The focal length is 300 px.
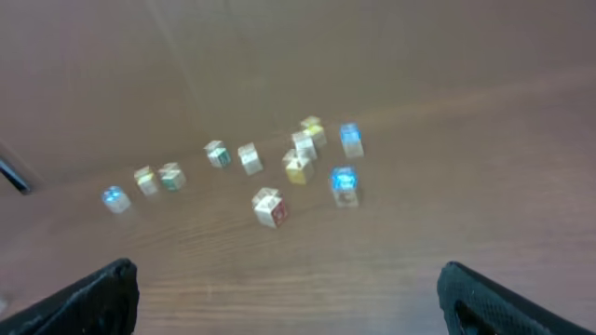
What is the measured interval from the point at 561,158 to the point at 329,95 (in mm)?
374

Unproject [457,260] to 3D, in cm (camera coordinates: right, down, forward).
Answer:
(15.4, 8.9, 28.4)

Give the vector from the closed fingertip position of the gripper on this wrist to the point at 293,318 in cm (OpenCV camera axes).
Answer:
(-0.1, 11.1, 19.2)

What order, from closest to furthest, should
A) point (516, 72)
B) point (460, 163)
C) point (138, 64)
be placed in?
point (460, 163)
point (516, 72)
point (138, 64)

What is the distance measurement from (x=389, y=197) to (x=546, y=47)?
1.327 ft

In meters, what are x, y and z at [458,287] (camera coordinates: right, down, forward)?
(0.046, 0.034, 0.085)

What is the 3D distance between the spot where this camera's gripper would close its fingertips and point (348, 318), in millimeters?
209

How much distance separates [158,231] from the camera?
1.602ft

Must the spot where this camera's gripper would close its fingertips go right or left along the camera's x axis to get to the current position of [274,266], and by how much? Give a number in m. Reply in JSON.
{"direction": "left", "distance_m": 0.024}

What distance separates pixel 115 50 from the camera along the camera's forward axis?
2.028 feet

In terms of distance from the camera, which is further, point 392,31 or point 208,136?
point 208,136

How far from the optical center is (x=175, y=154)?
29.13 inches

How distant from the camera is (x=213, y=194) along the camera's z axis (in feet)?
1.760

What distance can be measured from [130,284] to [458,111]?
554 millimetres

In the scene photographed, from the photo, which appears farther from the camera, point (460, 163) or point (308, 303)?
point (460, 163)

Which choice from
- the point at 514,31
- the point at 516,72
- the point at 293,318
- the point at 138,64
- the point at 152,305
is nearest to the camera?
the point at 293,318

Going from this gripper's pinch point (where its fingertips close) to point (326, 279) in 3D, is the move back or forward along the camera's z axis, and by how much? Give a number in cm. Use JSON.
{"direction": "forward", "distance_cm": 21.7}

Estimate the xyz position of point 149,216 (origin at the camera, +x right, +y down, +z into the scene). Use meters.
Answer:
(-0.262, 0.090, 0.540)

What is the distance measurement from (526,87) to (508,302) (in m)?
0.588

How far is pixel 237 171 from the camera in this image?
22.70 inches

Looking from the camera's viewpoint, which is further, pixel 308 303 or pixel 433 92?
pixel 433 92

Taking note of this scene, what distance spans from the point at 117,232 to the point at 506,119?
2.167ft

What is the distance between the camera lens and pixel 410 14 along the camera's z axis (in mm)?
505

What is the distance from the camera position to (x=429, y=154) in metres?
0.436

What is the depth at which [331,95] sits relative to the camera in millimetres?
600

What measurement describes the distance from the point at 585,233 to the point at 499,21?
38.2 cm

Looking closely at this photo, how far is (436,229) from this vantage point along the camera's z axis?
323 mm
